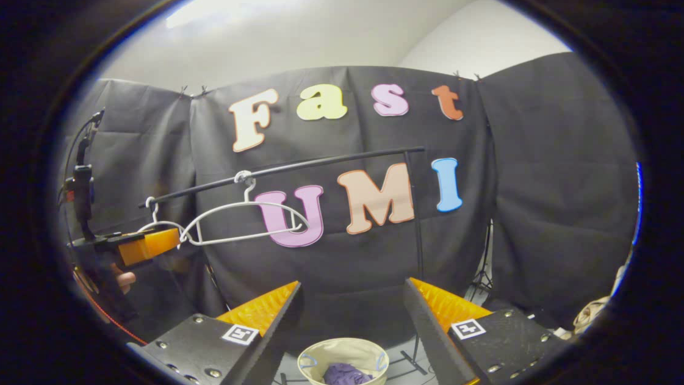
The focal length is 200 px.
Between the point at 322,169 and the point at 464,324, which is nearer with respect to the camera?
the point at 464,324

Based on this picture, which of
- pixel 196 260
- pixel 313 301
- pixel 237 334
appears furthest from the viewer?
pixel 313 301

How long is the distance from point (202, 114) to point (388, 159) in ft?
3.37

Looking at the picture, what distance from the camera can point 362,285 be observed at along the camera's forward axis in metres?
0.83

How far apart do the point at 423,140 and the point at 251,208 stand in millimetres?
905

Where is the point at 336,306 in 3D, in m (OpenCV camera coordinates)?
(-0.034, 0.643, 0.818)

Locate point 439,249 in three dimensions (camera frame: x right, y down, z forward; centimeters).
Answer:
(49.6, 32.3, 86.3)

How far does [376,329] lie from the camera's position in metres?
0.83

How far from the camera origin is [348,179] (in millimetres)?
826

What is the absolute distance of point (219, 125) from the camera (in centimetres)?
80.0

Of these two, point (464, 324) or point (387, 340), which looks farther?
point (387, 340)

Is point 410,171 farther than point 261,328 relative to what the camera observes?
Yes

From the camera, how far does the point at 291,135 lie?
2.807 feet

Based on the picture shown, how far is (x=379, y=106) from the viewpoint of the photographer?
88.8 centimetres

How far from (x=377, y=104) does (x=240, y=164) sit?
74.5 cm

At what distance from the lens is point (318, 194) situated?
840 millimetres

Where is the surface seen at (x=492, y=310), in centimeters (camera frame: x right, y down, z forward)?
(116.9, 102.6, 89.6)

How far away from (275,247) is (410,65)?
163.4 cm

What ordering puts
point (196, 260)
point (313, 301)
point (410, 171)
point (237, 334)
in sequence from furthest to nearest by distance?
1. point (313, 301)
2. point (196, 260)
3. point (410, 171)
4. point (237, 334)

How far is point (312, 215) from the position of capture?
83.7cm

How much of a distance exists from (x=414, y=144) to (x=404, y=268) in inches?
27.31

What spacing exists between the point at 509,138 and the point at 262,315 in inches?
50.54

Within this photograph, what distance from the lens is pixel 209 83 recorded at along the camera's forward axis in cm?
87.3
